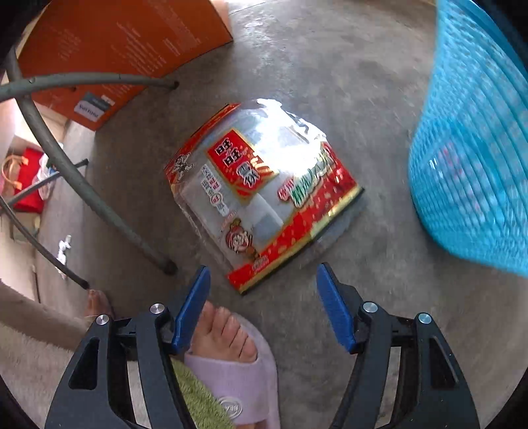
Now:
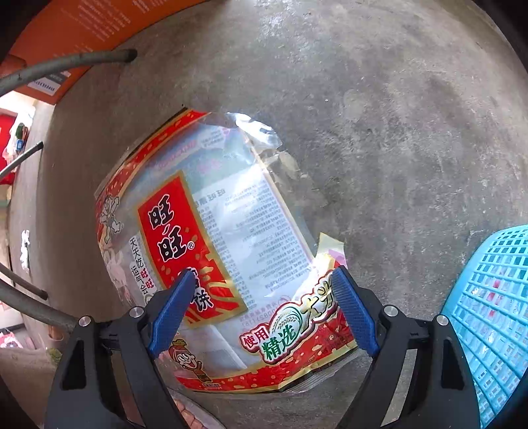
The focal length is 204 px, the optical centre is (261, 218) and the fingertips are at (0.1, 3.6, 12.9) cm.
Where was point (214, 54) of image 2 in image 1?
[235, 78]
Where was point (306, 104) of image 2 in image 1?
[290, 93]
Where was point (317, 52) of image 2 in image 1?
[292, 67]
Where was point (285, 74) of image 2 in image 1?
[277, 82]
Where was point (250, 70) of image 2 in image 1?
[258, 84]
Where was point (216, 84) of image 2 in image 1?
[240, 93]
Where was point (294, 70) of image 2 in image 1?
[281, 79]
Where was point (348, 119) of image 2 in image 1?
[313, 94]
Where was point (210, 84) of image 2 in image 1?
[237, 93]
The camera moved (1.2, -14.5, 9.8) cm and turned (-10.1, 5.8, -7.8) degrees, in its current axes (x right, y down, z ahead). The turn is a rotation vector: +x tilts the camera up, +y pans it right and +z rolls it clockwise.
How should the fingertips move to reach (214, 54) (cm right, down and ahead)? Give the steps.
In image 1: (235, 78)
Lens distortion: too large to triangulate
Depth by eye ≈ 16.5 cm
Right of the camera ≈ -5.2 cm
Down from the camera ≈ -18.0 cm
Offset = (right, down, depth) - fingertips = (-5.2, -18.0, 16.5) - (0.1, 3.6, 12.9) = (-5.3, -21.6, 3.6) cm
Is that point where the fingertips would close? no
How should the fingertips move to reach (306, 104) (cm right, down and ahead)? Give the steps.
In image 1: (290, 93)
Lens distortion: too large to triangulate
Depth by eye ≈ 14.7 cm
Right of the camera ≈ 3.7 cm
Down from the camera ≈ -9.5 cm
Offset = (right, down, depth) - fingertips = (3.7, -9.5, 14.7) - (0.1, 3.6, 12.9) = (3.6, -13.1, 1.8) cm
Is that point where the fingertips would close? no
